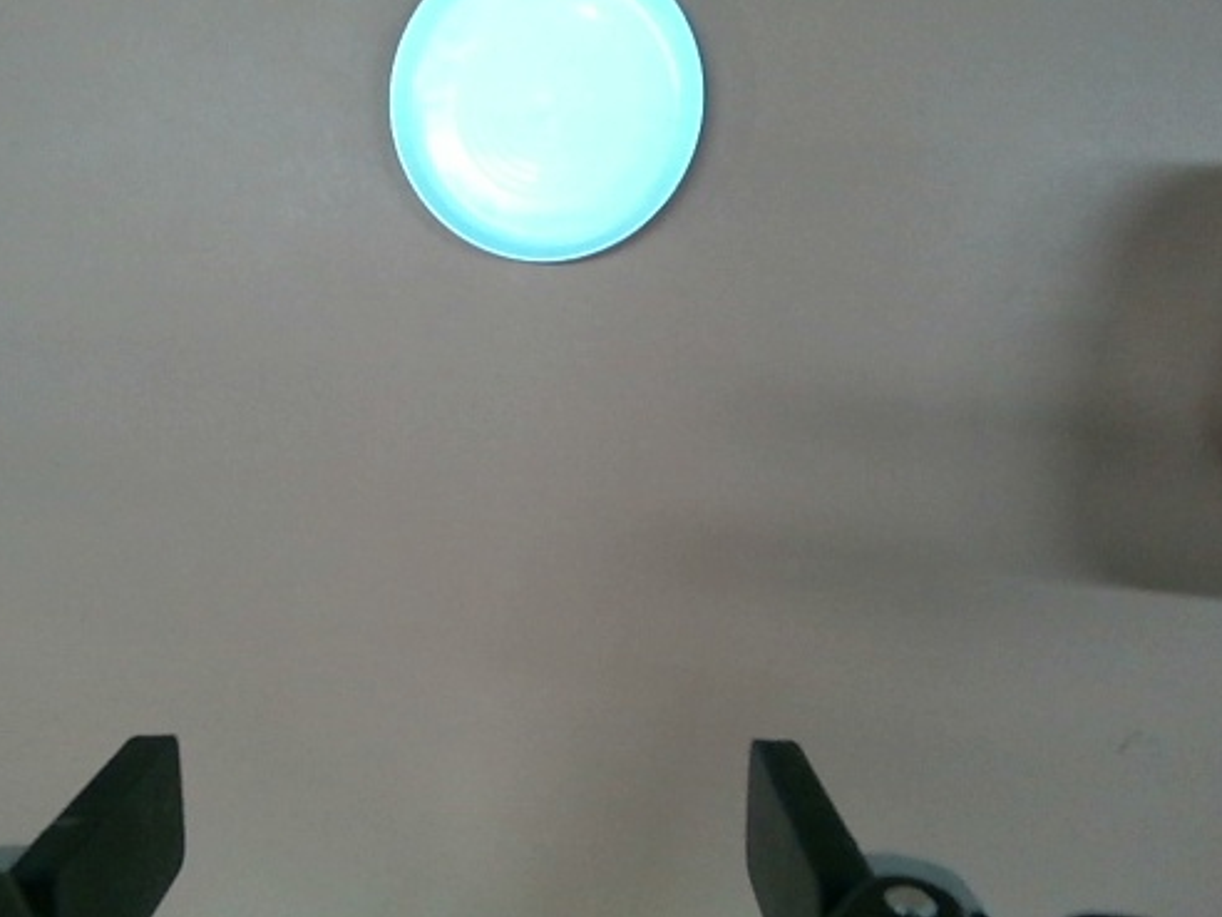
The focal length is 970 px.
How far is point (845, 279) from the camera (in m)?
0.584
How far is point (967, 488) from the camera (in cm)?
59.8
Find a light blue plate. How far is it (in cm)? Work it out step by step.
Position in the image: (547, 83)
Edges: (391, 98), (701, 98)
Size in the image = 701 - 391 = 310 px
Real size ≈ 18.4 cm
Distance from the camera = focal length * real size / size in the image = 970 * 18.4 / 310 = 57.6 cm
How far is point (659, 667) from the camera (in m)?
0.640
